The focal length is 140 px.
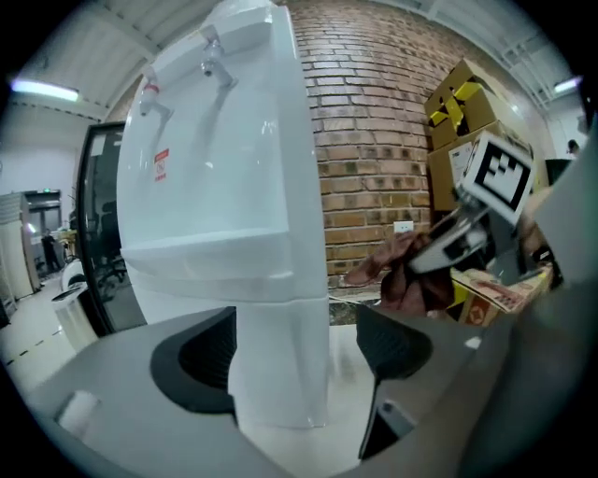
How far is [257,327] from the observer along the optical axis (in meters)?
0.12

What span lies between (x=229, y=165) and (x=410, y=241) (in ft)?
0.76

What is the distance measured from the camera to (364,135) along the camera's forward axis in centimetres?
43.1

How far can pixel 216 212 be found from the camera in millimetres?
133

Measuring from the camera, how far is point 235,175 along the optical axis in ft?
0.41

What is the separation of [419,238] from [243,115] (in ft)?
0.85

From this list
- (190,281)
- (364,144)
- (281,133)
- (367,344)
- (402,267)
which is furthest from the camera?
(364,144)

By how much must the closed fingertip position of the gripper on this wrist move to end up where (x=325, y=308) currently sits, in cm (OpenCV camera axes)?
(1.5, 0.7, 0.2)

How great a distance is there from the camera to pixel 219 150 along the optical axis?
0.12 meters

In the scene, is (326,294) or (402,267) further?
(402,267)

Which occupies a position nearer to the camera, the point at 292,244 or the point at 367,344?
the point at 367,344

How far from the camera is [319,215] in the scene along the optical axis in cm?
10.1

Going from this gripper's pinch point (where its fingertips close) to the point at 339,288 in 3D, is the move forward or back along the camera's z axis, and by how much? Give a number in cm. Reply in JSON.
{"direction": "forward", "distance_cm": 42.4}

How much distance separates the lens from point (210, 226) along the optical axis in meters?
0.14

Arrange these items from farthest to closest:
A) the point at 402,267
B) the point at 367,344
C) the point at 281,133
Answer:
the point at 402,267 → the point at 281,133 → the point at 367,344

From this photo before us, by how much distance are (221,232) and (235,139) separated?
0.10 metres

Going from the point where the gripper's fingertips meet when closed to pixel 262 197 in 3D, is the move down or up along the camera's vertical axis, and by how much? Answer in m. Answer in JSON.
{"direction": "up", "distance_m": 0.090}

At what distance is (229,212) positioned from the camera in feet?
0.43

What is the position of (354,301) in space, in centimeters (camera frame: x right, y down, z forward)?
(22.5, 25.5, 51.5)

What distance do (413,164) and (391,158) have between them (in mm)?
97

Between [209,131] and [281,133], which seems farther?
[209,131]

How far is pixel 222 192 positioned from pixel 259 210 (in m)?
0.05

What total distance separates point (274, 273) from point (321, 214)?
0.193 ft

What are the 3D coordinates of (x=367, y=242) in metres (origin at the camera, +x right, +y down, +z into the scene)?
(0.258, 0.017, 0.494)

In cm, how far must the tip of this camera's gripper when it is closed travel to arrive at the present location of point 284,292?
2.1

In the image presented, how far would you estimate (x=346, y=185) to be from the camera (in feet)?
1.55

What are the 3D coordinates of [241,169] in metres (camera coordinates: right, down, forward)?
(-0.055, -0.067, 0.124)
